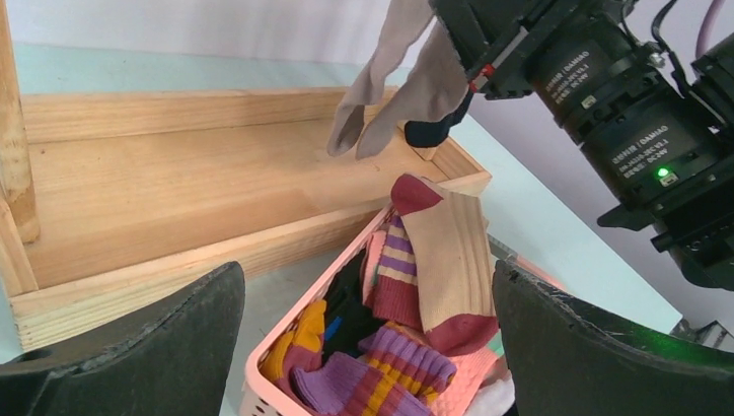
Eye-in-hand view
Measured from the camera, is point (x=539, y=222) farther than point (x=29, y=66)? Answer yes or no.
=> Yes
How far back from the lens is point (x=361, y=39) in cm?
=> 84.4cm
Is a pink perforated plastic basket in the frame? Answer yes or no.
=> Yes
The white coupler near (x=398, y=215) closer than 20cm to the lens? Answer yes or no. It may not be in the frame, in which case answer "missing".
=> missing
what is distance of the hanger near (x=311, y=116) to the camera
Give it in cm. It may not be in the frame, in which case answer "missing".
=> missing
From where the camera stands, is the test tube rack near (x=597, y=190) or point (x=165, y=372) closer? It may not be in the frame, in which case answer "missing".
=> missing
Point to the light wooden rack, then give the depth in cm. It may not be in the frame, in which case answer "missing".
=> (x=164, y=168), 47.3cm
